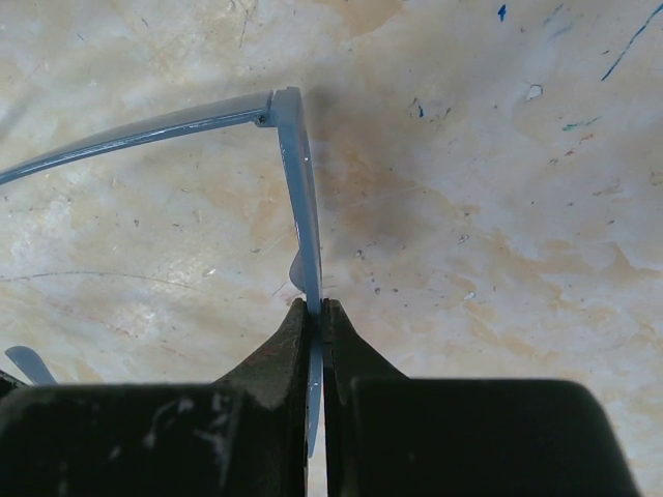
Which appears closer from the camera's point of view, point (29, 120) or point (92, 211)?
point (29, 120)

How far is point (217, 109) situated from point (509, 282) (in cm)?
13.1

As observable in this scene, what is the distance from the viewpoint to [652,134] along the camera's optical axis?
0.129 m

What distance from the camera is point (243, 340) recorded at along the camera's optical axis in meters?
0.203

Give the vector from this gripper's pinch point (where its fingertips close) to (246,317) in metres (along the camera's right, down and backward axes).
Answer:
(-0.037, 0.011, -0.044)

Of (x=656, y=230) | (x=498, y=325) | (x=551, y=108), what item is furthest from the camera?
(x=498, y=325)

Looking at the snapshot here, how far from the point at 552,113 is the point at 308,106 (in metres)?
0.078

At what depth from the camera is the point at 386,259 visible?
167 mm

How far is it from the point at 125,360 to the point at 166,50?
0.547 feet

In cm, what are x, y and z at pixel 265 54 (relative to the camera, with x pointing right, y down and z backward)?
(-2.0, -6.1, -12.5)

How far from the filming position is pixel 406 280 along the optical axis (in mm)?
172

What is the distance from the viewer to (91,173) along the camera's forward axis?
15.5cm

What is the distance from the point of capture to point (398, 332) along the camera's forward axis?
0.190 meters

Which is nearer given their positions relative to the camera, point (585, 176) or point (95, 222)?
point (585, 176)

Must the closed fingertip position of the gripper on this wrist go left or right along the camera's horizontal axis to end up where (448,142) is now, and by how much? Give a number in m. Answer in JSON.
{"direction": "right", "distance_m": 0.043}

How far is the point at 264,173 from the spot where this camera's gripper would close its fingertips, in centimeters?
5.3

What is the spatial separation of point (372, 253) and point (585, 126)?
85 millimetres

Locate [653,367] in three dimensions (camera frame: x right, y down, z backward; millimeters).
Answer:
(152, 54, -190)

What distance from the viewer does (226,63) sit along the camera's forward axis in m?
0.128

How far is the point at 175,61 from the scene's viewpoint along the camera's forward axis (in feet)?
0.423

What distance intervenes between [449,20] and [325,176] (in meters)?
0.062

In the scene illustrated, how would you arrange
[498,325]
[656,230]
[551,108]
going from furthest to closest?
[498,325]
[656,230]
[551,108]

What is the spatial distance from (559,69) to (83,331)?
0.238 meters

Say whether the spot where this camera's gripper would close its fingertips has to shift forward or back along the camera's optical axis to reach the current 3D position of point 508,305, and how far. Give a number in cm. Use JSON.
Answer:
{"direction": "forward", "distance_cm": 2.7}

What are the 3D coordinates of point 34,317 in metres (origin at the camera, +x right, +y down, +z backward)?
(-0.153, 0.034, -0.207)

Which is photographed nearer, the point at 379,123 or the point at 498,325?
the point at 379,123

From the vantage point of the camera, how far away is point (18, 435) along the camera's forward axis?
0.102 ft
